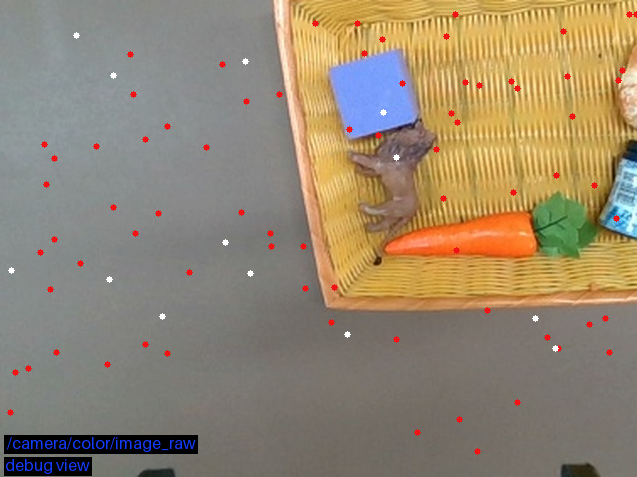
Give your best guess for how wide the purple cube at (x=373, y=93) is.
Side to side, the width of the purple cube at (x=373, y=93) is about 65 mm.
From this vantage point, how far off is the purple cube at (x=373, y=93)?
The camera sees the purple cube at (x=373, y=93) at a depth of 536 mm.
